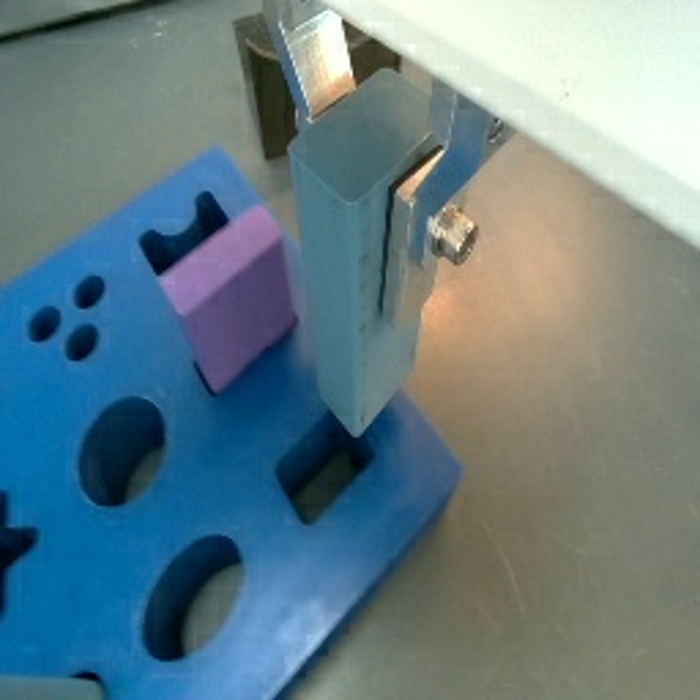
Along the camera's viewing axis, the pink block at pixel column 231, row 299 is 19.1 centimeters out.
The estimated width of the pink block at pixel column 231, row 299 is 5.0 centimeters.
